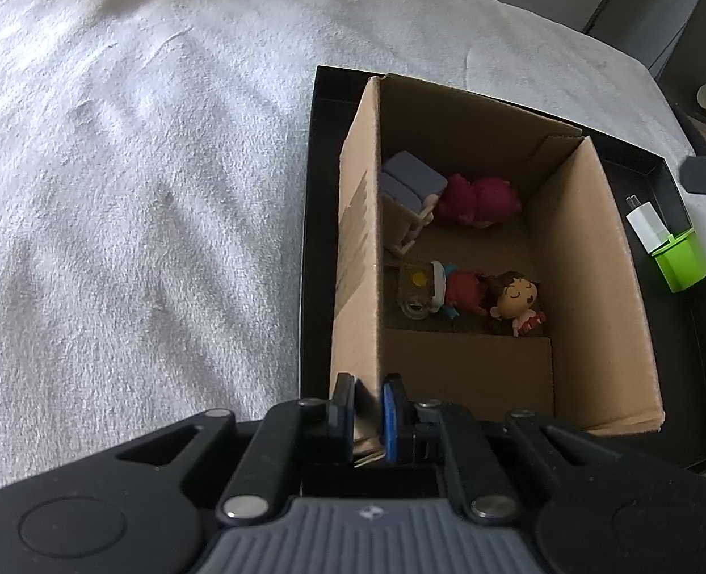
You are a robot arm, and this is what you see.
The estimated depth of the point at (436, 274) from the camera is 25cm.
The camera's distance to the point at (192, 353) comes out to 23cm.
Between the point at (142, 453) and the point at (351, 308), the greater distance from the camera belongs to the point at (351, 308).
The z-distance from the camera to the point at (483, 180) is 28cm.
